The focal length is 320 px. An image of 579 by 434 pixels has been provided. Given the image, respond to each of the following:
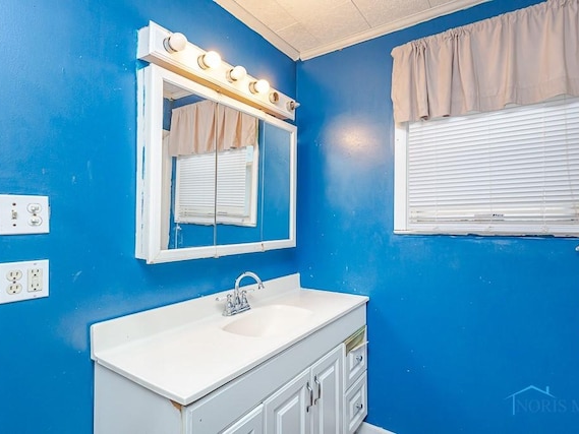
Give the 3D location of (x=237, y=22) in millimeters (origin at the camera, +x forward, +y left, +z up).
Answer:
(1729, 274, 1033)

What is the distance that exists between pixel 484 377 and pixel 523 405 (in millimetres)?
174

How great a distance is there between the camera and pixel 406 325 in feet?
5.76

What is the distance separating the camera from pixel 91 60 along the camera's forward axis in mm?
1158

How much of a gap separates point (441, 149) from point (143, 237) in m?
1.47

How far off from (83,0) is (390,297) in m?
1.88

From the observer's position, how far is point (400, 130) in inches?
70.2

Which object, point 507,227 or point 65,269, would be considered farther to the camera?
point 507,227

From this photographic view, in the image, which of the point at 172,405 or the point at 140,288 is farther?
the point at 140,288

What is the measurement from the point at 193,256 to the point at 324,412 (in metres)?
0.89

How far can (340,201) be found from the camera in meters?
1.98

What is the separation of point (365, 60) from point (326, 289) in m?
1.40

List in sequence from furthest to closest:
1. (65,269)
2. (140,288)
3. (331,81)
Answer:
(331,81), (140,288), (65,269)

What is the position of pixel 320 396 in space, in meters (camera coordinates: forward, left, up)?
(1.40, -0.13, -0.78)

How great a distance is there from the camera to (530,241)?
1454 mm

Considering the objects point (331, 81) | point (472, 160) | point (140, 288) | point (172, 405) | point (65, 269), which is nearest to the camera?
point (172, 405)

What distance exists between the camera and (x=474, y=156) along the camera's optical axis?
1592 millimetres

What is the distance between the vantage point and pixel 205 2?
156cm

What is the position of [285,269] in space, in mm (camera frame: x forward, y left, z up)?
(2067, 24, -337)

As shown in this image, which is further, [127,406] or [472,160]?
[472,160]

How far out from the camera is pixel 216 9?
1.61 metres

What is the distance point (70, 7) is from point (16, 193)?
66 cm

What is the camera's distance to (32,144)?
101 centimetres
